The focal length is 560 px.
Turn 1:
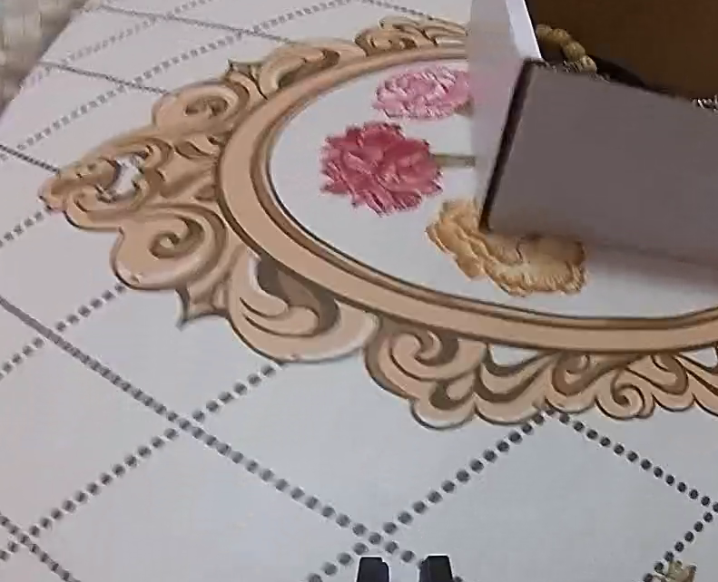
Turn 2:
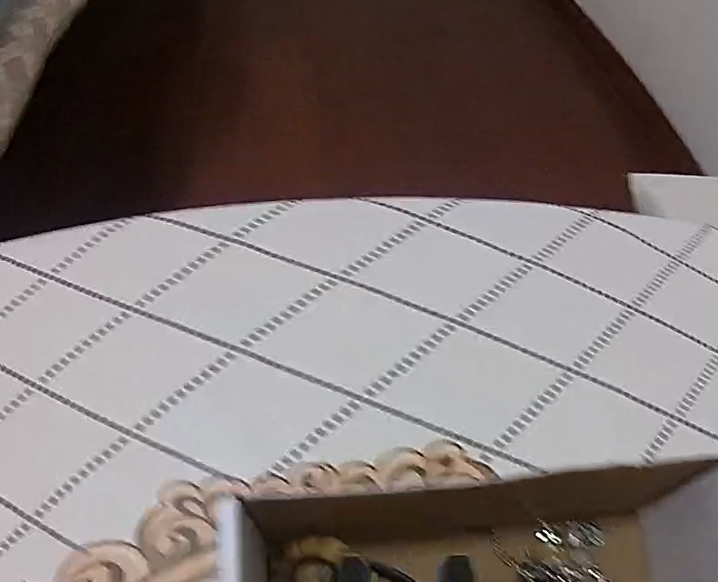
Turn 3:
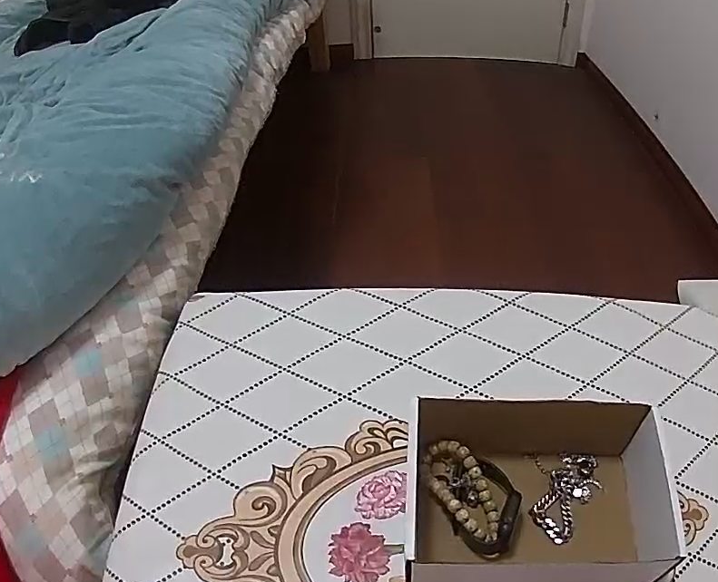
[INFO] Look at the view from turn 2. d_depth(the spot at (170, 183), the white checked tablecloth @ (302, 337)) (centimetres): 68.7
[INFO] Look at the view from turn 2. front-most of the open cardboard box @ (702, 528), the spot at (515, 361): open cardboard box @ (702, 528)
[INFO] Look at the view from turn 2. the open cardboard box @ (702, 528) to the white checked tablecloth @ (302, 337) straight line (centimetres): 19.4
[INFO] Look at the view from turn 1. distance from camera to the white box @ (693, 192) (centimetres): 15.4
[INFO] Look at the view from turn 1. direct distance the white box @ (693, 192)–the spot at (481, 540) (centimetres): 12.6
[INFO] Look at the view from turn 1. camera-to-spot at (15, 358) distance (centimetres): 16.3
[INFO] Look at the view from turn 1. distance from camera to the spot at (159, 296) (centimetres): 17.4
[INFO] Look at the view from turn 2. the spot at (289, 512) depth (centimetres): 16.1
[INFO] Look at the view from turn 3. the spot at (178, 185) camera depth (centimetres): 62.6
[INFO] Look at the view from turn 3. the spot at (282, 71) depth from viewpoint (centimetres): 117.4
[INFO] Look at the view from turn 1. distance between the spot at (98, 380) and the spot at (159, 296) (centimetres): 3.3
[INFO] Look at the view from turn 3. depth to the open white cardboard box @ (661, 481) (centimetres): 31.8
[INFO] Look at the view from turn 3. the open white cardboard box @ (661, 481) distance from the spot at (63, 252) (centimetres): 52.5
